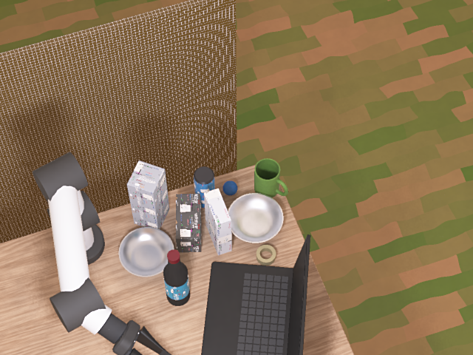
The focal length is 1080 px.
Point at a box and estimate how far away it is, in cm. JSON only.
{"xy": [218, 221], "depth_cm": 265.0}
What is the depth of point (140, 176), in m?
2.671
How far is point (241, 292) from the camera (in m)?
2.729
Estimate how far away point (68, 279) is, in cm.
245.5
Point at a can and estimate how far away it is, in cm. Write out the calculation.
Pixel: (203, 182)
Endpoints: (194, 187), (214, 186)
Span in the image = sqrt((214 - 194)**2 + (187 - 186)**2) = 20 px
Real span ~ 5.1 cm
Distance = focal length * real span / span in the image = 1080 * 5.1 / 20 = 275.4 cm
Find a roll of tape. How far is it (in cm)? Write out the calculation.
Pixel: (265, 261)
Endpoints: (266, 245), (266, 265)
Span in the image = 265 - 245 = 20 px
Real span ~ 5.4 cm
Distance = focal length * real span / span in the image = 1080 * 5.4 / 20 = 291.6 cm
